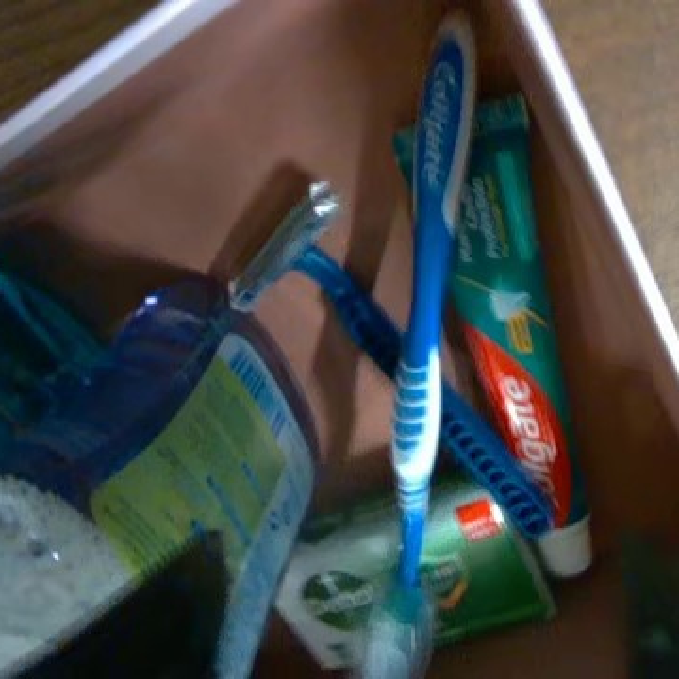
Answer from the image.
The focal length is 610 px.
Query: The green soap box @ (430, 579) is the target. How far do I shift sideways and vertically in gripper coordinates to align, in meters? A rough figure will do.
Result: Right 0.01m / down 0.08m
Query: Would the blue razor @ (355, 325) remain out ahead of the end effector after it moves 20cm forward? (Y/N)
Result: N
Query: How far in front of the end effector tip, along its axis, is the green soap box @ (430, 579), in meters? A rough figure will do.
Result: 0.07m
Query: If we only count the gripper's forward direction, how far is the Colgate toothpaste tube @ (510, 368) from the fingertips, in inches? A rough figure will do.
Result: 3in
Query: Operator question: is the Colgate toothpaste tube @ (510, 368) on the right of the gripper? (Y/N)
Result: Y
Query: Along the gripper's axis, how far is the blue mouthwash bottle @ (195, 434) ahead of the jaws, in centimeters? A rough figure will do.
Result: 4cm
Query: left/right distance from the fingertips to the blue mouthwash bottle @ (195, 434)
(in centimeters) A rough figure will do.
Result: Left 5cm
